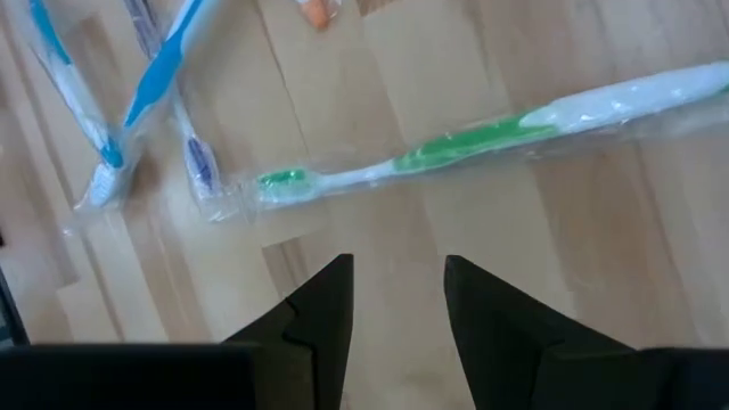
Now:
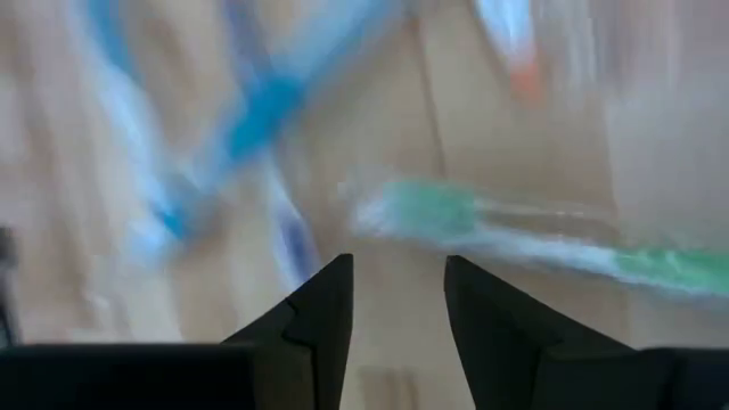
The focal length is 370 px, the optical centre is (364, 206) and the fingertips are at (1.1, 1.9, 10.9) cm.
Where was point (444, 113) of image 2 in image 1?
[285, 65]
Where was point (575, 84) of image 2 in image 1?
[346, 14]
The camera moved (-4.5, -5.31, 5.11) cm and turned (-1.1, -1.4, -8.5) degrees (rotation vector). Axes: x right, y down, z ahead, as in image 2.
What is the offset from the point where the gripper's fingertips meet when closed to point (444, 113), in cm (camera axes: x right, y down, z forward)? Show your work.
Match in image 1: (285, 65)
Lens distortion: small
Corrected for the turn = (285, 65) rotated by (1.1, 1.4, 8.5) degrees = (316, 48)
Parallax in x = 316 - 444 = -128 px
Pixels from centre = 316 - 364 = -48 px
Depth = (focal length · move right - pixels from centre · move ahead) / parallax = (370 · (-4.5) - (-48) · 5.11) / (-128) = (-1665 - (-245.28)) / (-128) = -1419.72 / (-128) = 11.1 cm
Right of the camera = (x - centre x) · depth / focal length = (444 - 364) · 11.1 / 370 = 2.4 cm
Down from the camera = (y - centre y) · depth / focal length = (113 - 206) · 11.1 / 370 = -2.8 cm
Offset = (right, down, depth) - fingertips = (2.4, -2.8, 11.1) - (1.1, 1.9, 10.9) = (1.3, -4.7, 0.2) cm
Would closing now pinch that exact spot? no
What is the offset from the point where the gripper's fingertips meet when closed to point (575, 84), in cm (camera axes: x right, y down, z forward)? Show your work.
Match in image 1: (346, 14)
Lens distortion: small
Corrected for the turn = (346, 14) rotated by (1.1, 1.4, 8.5) degrees = (384, 5)
Parallax in x = 384 - 575 = -191 px
Pixels from centre = 384 - 364 = 20 px
Depth = (focal length · move right - pixels from centre · move ahead) / parallax = (370 · (-4.5) - 20 · 5.11) / (-191) = (-1665 - 102.2) / (-191) = -1767.2 / (-191) = 9.3 cm
Right of the camera = (x - centre x) · depth / focal length = (575 - 364) · 9.3 / 370 = 5.3 cm
Down from the camera = (y - centre y) · depth / focal length = (84 - 206) · 9.3 / 370 = -3.1 cm
Offset = (right, down, depth) - fingertips = (5.3, -3.1, 9.3) - (1.1, 1.9, 10.9) = (4.2, -5.0, -1.6) cm
Would closing now pinch that exact spot? no
